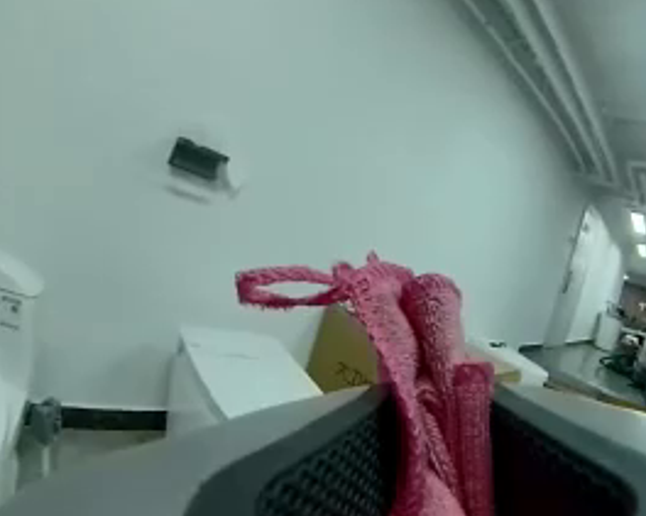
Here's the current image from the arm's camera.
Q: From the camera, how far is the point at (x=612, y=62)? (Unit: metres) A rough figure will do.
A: 1.85 metres
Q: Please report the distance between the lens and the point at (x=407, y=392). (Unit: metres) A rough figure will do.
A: 0.10 metres
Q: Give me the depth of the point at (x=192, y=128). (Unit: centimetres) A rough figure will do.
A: 124 centimetres
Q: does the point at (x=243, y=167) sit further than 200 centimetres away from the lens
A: no
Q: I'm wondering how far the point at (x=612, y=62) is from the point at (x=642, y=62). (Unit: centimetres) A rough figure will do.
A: 23 centimetres
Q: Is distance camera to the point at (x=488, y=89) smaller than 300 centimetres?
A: yes
